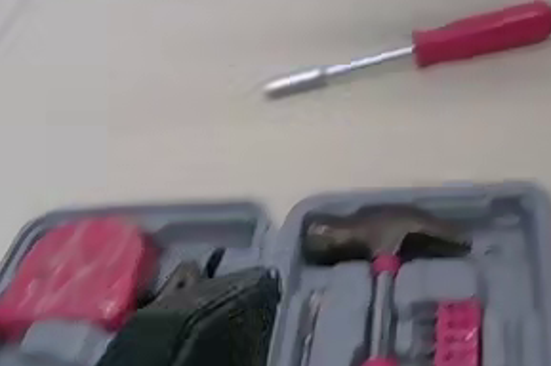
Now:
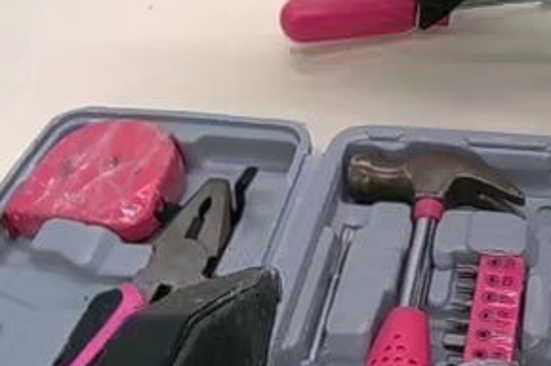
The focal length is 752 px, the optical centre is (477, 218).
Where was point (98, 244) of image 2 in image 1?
[84, 339]
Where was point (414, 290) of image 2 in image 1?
[381, 342]
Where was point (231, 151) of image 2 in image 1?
[195, 235]
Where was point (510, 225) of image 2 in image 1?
[460, 271]
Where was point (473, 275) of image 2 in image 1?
[433, 321]
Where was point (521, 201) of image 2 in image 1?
[468, 247]
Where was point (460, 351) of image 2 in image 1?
out of view
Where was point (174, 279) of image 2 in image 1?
hidden
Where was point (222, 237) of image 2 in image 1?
hidden
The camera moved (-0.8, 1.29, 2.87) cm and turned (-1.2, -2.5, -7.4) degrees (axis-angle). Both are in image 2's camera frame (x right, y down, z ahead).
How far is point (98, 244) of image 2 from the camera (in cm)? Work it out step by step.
Same point in image 1: (84, 339)
Lens distortion: small
With the camera's turn undone = (84, 339) rotated by (1.2, 2.5, 7.4) degrees = (115, 272)
Parallax in y = 272 - 244 = 28 px
Pixels from centre = 272 - 218 = 54 px
Depth = (focal length · move down - pixels from centre · move ahead) / parallax = (752 · 1.29 - 54 · 2.87) / 28 = (970.08 - 154.98) / 28 = 815.1 / 28 = 29.1 cm
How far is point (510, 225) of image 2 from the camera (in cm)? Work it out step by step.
Same point in image 1: (460, 271)
Lens distortion: small
With the camera's turn undone = (460, 271) rotated by (1.2, 2.5, 7.4) degrees = (487, 255)
Parallax in y = 255 - 225 = 30 px
Pixels from centre = 255 - 218 = 37 px
Depth = (focal length · move down - pixels from centre · move ahead) / parallax = (752 · 1.29 - 37 · 2.87) / 30 = (970.08 - 106.19) / 30 = 863.89 / 30 = 28.8 cm
